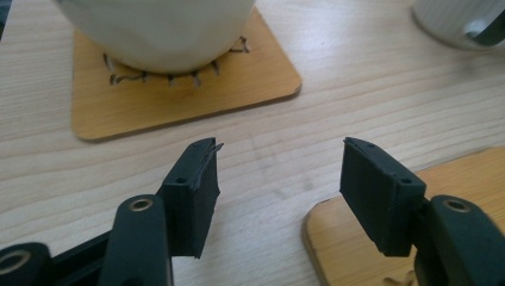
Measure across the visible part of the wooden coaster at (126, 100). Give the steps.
Real size: about 14.1 cm
Opposite edges: (73, 87), (288, 59)
Apparent size = sqrt((288 - 73)^2 + (87 - 59)^2) = 217 px
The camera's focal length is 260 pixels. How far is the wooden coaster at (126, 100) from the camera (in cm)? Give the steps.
Distance from the camera = focal length * real size / apparent size = 260 * 14.1 / 217 = 16.9 cm
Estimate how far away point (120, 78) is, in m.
0.165
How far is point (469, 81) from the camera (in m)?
0.193
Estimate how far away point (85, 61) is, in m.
0.172
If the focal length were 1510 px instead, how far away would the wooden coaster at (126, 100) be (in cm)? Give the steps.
Distance from the camera = focal length * real size / apparent size = 1510 * 14.1 / 217 = 98.1 cm
